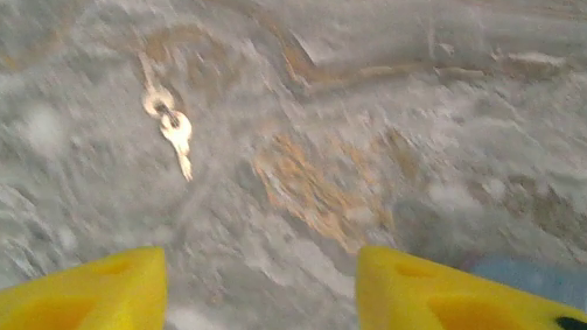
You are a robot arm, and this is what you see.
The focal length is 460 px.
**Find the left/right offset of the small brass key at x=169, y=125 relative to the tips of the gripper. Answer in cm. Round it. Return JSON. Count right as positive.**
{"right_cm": -4}

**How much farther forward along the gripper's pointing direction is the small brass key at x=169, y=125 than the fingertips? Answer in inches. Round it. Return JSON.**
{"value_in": 5}

